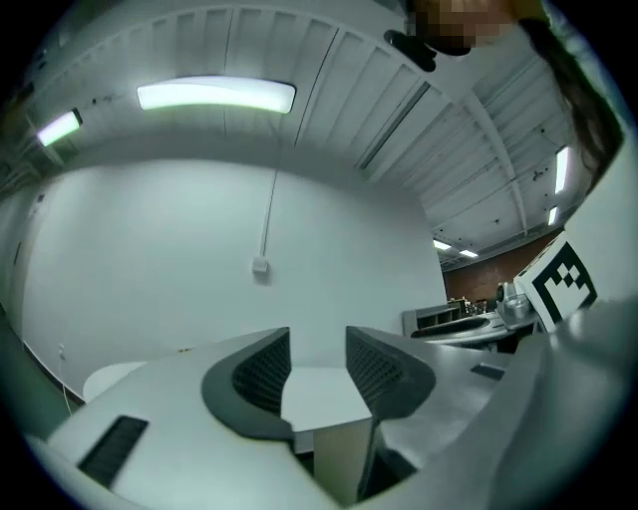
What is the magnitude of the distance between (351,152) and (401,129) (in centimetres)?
62.2

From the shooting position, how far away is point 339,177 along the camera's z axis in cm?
148.8

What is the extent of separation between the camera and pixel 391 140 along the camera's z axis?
135.3 centimetres

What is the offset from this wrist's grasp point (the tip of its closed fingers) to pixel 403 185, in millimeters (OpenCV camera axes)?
(1215, -1051, 1790)

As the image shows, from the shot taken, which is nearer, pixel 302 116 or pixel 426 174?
pixel 302 116

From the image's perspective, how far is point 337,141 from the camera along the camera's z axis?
143.7cm

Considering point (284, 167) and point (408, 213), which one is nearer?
point (284, 167)

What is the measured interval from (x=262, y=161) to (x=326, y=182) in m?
0.630

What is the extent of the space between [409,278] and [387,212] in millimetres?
748

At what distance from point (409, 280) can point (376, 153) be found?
4.901 feet

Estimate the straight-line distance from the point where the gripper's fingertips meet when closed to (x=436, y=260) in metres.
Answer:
2.102

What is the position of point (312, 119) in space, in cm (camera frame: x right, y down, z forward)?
(-5.8, -134.0, 118.9)

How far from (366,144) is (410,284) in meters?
1.588

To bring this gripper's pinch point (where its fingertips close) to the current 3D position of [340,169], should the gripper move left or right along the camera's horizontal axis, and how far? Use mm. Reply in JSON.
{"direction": "right", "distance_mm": 239}

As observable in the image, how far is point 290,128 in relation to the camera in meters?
1.260

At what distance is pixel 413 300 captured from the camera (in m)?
1.241

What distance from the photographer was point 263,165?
1.186m

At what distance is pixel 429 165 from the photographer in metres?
1.526

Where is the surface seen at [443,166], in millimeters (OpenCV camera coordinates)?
(1638, -1158, 1479)

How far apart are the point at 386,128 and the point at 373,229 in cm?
113.9

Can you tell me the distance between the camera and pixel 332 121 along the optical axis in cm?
121.1

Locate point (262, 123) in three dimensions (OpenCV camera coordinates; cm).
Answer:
(-55.5, -131.6, 116.8)

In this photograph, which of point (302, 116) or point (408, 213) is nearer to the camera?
point (302, 116)

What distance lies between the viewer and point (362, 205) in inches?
56.79
